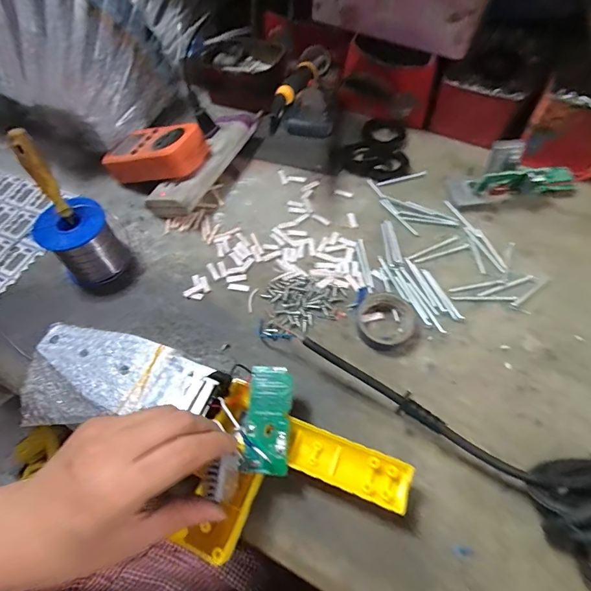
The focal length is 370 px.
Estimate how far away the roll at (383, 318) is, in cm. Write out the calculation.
Endpoints: (355, 322), (417, 322)
Real size ~ 5.9 cm
Size in the image = 417 - 355 = 62 px
Depth = focal length * real size / size in the image = 370 * 5.9 / 62 = 35.2 cm
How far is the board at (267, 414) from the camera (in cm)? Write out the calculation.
Endpoints: (270, 366), (262, 474)
Real size ~ 8.3 cm
Size in the image = sqrt((270 - 262)**2 + (474 - 366)**2) = 108 px
Depth = focal length * real size / size in the image = 370 * 8.3 / 108 = 28.4 cm
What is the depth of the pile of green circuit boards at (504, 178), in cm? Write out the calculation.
Endpoints: (447, 191), (573, 173)
Real size ~ 14.8 cm
Size in the image = sqrt((573 - 447)**2 + (191 - 173)**2) = 127 px
Depth = focal length * real size / size in the image = 370 * 14.8 / 127 = 43.1 cm
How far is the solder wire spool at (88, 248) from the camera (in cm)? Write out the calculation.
Endpoints: (50, 206), (120, 277)
Real size ~ 10.0 cm
Size in the image = sqrt((120 - 50)**2 + (277 - 206)**2) = 100 px
Depth = focal length * real size / size in the image = 370 * 10.0 / 100 = 37.0 cm
